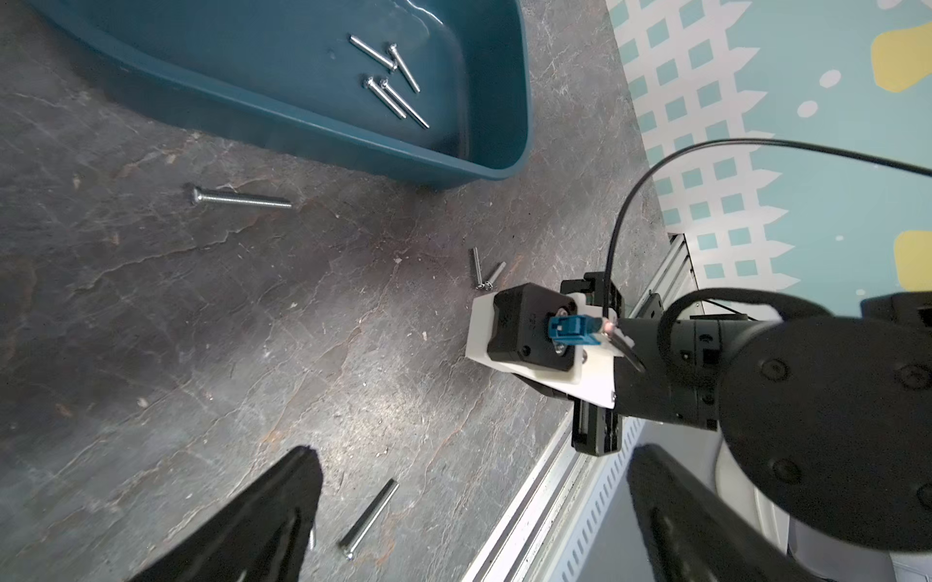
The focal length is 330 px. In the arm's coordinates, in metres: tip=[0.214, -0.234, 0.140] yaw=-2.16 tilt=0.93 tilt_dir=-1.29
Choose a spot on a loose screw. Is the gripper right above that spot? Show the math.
Loose screw: at (371, 515)
Going straight down, the gripper lands at: (328, 408)
Gap right in the image ~ 0.029 m
Gap up in the image ~ -0.060 m
Image right, in the arm's axes = (cos(yaw), sin(yaw)) = (cos(-2.16), sin(-2.16)) = (-0.556, -0.831)
Image up, in the arm's axes = (-sin(yaw), cos(yaw)) = (0.831, -0.556)
Move = gap right * image right + gap up * image up = 0.029 * (-0.556, -0.831) + (-0.060) * (0.831, -0.556) = (-0.066, 0.009) m
Target = tip + move = (0.214, -0.234) + (-0.066, 0.009) = (0.148, -0.225) m
Distance to move = sqrt((-0.066)**2 + 0.009**2) = 0.067 m
Lined up (within 0.02 m)? 0.067 >= 0.02, so no
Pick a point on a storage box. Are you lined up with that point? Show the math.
Storage box: at (323, 136)
Going straight down, the gripper lands at: (328, 408)
Gap right in the image ~ -0.031 m
Gap up in the image ~ 0.118 m
Image right, in the arm's axes = (cos(yaw), sin(yaw)) = (cos(-2.16), sin(-2.16)) = (-0.556, -0.831)
Image up, in the arm's axes = (-sin(yaw), cos(yaw)) = (0.831, -0.556)
Move = gap right * image right + gap up * image up = -0.031 * (-0.556, -0.831) + 0.118 * (0.831, -0.556) = (0.115, -0.040) m
Target = tip + move = (0.214, -0.234) + (0.115, -0.040) = (0.329, -0.274) m
Distance to move = sqrt(0.115**2 + (-0.040)**2) = 0.122 m
Lined up (within 0.02 m)? 0.122 >= 0.02, so no
